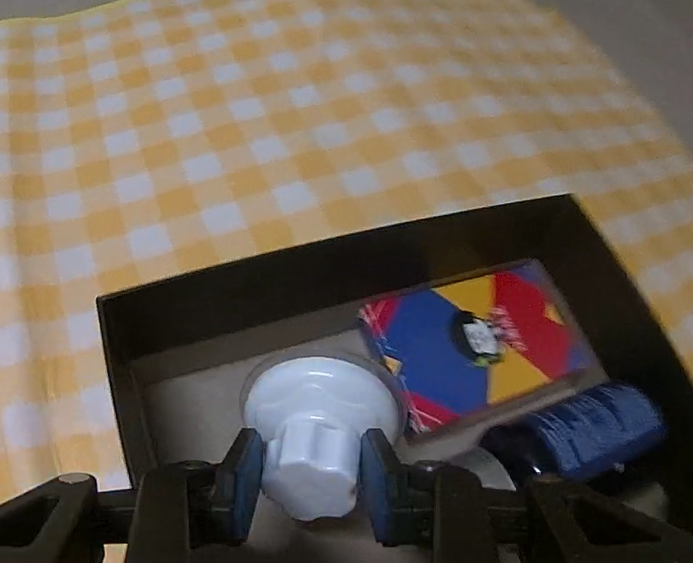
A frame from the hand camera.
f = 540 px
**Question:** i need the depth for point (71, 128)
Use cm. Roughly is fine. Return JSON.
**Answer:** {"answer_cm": 29}

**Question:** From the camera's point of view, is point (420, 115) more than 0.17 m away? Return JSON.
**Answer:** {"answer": true}

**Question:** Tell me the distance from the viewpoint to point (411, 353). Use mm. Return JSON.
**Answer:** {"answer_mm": 220}

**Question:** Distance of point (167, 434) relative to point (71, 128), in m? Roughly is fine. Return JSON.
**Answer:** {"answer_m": 0.21}

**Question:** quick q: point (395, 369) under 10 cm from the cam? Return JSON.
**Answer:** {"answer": false}

